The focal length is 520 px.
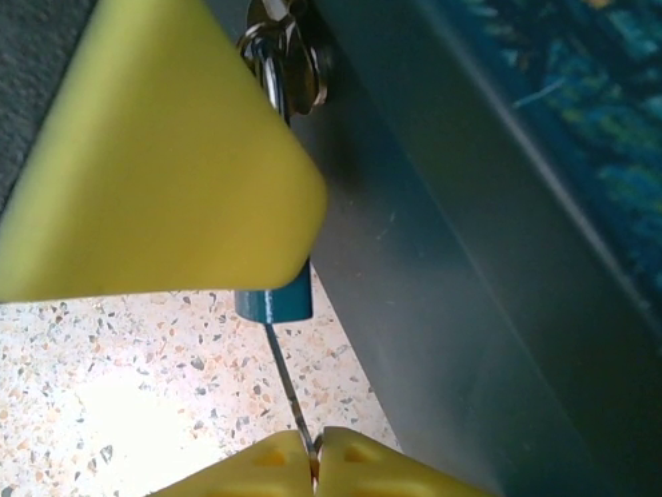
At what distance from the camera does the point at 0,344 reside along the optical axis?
17.1cm

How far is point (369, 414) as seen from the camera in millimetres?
143

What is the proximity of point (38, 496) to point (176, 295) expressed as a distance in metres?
0.07

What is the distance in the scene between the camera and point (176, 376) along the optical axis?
0.16 meters

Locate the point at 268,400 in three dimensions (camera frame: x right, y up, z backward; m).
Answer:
(-0.018, -0.044, -0.149)

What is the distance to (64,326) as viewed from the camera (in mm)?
169

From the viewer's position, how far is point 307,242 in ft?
0.23

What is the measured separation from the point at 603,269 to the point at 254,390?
0.13 metres

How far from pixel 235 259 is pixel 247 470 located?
0.111ft

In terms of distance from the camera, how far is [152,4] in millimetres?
41

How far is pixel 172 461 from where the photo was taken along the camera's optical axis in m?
0.15

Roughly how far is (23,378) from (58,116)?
0.521 feet

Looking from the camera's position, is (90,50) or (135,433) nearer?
(90,50)

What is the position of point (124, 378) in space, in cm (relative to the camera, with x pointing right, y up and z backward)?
(-6.5, -4.1, -15.9)

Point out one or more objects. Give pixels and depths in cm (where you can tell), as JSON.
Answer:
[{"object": "padlock", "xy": [275, 302], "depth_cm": 7.7}, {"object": "thin grey key", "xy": [291, 386]}]

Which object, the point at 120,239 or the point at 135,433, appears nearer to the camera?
the point at 120,239

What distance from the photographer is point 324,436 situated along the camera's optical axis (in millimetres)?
86

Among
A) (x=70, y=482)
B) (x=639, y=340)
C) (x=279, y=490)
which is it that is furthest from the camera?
(x=70, y=482)
